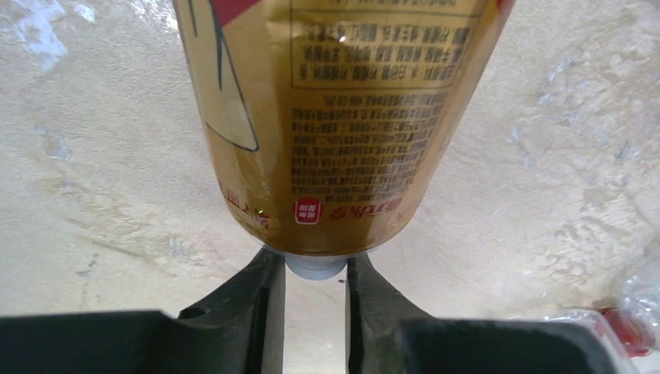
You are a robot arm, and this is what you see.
<question>From where this photo was taken, how far away is the gold-labelled bottle at 335,117? No need to be exact.</question>
<answer>About 6 cm.</answer>
<question>Which has the larger distance to the camera, the spot at pixel 352,228 or the spot at pixel 168,177?</question>
<answer>The spot at pixel 168,177.</answer>
<question>How much deeper does the spot at pixel 305,354 sit in the image than the spot at pixel 584,101? No need to be exact.</question>
<answer>About 13 cm.</answer>
<question>Is the spot at pixel 104,26 more than 4.9 cm from where the picture was taken? (Y/N)</question>
<answer>Y.</answer>
<question>What is the distance between the camera and the spot at pixel 626,260? No need to be exact.</question>
<answer>About 21 cm.</answer>
<question>Please report the distance between the lens and the spot at pixel 464,248. No need to be exact.</question>
<answer>About 19 cm.</answer>
